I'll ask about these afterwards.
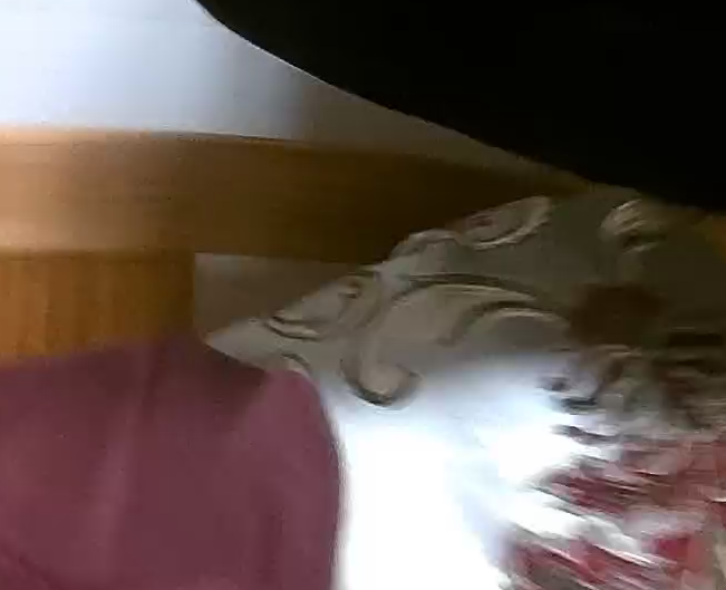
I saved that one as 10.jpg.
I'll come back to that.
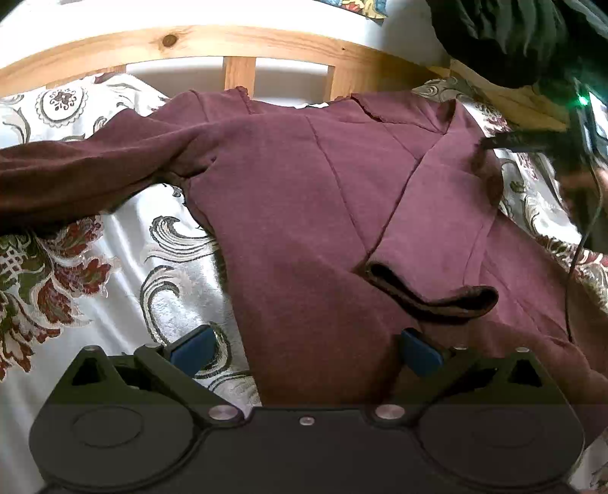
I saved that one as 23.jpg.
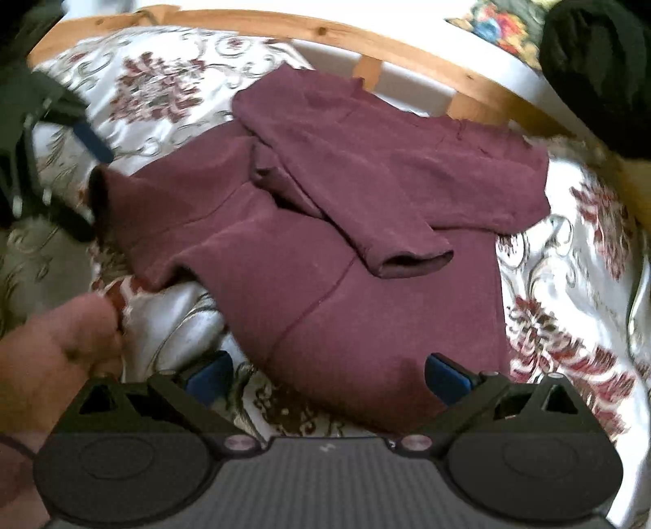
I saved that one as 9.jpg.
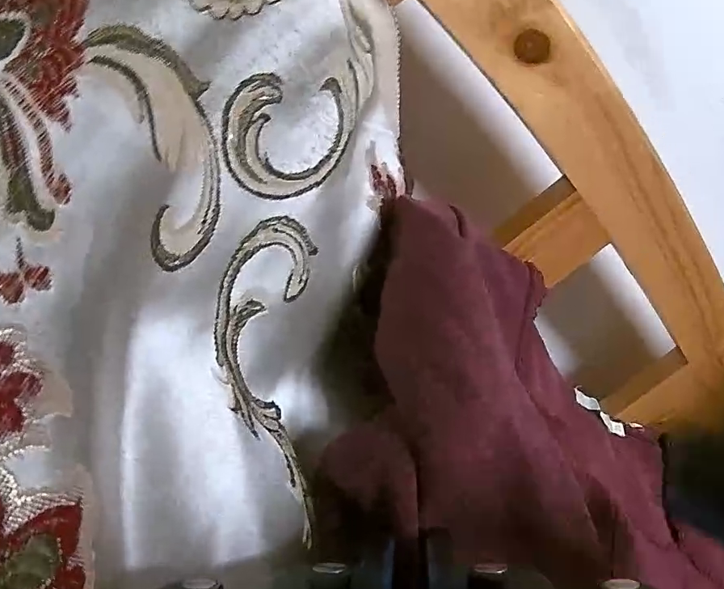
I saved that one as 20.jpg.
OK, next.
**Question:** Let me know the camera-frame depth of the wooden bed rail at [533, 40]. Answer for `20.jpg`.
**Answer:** 27.7 cm

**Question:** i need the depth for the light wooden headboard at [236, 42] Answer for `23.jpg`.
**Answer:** 30.8 cm

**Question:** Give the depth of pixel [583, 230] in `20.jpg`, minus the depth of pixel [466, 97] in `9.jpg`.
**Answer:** -10.2 cm

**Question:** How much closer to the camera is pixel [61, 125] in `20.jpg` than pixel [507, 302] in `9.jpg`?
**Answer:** 13.4 cm

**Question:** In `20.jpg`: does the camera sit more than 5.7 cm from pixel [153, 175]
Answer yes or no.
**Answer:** yes

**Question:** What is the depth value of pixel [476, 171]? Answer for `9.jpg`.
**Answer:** 30.4 cm

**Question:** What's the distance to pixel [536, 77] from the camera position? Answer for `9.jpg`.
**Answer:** 40.9 cm

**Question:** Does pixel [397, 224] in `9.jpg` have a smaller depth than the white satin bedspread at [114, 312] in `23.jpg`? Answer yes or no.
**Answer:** no

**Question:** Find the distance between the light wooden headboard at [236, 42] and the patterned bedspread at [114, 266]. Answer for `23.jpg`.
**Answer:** 35.3 cm

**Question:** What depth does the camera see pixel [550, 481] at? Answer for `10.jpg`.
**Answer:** 21.3 cm

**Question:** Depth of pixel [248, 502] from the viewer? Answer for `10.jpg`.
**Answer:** 19.7 cm

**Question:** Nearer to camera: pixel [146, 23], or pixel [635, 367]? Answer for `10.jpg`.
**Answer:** pixel [635, 367]

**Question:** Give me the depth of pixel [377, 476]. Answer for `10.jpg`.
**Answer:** 23.4 cm

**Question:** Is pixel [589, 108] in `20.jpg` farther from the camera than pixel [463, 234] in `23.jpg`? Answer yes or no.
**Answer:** yes

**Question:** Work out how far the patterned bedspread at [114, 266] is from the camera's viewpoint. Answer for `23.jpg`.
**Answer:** 15.3 cm

